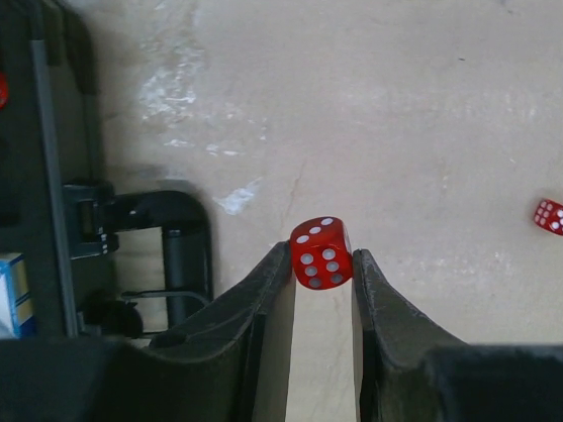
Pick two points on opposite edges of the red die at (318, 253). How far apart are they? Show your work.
Physical span ≈ 1.7 cm
Edge pixels: (292, 258), (350, 248)
Apparent span = √((350 - 292)² + (258 - 248)²) = 59 px
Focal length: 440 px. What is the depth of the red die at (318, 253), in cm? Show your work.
Distance from the camera = focal length · physical span / apparent span = 440 · 1.7 / 59 = 12.7 cm
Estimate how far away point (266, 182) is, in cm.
25.7
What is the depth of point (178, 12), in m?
0.233
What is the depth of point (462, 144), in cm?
26.2
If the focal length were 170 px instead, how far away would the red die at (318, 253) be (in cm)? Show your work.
Distance from the camera = focal length · physical span / apparent span = 170 · 1.7 / 59 = 4.9 cm
